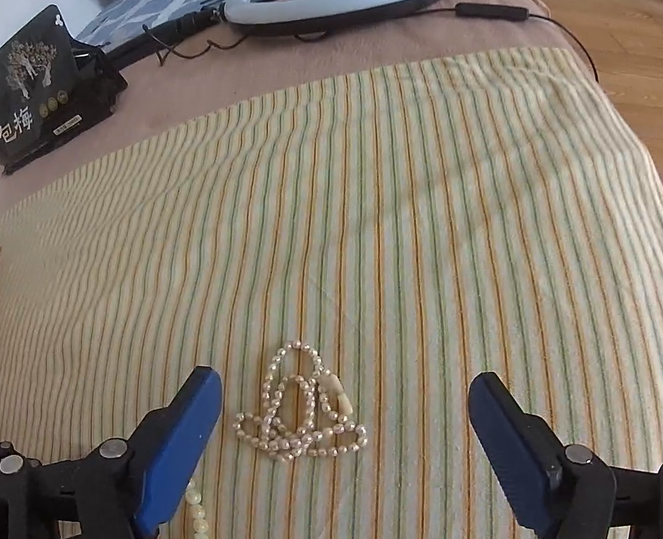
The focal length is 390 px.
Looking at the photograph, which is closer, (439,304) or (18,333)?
(439,304)

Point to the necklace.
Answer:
(298, 413)

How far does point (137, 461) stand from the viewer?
0.222ft

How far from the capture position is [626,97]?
23.90 inches

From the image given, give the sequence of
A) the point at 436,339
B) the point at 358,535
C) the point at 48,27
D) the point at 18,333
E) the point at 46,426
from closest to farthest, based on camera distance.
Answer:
the point at 358,535, the point at 436,339, the point at 46,426, the point at 18,333, the point at 48,27

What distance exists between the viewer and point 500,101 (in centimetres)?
21.6

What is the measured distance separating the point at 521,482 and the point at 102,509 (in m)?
0.087

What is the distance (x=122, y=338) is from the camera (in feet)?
0.665

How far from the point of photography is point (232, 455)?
16.0 cm

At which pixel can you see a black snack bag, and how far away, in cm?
[27, 95], 31.6 cm

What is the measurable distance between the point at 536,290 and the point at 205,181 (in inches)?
8.14

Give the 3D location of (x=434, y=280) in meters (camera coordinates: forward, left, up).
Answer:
(0.175, -0.048, -0.005)

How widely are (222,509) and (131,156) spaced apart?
0.902 feet

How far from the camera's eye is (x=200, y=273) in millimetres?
210

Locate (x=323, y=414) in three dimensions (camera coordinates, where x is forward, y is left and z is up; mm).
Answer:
(159, 4, -63)

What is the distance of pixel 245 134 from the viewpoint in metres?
0.258

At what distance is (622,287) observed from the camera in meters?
0.148

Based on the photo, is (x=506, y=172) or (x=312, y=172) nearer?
(x=506, y=172)

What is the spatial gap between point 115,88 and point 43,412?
1.162ft
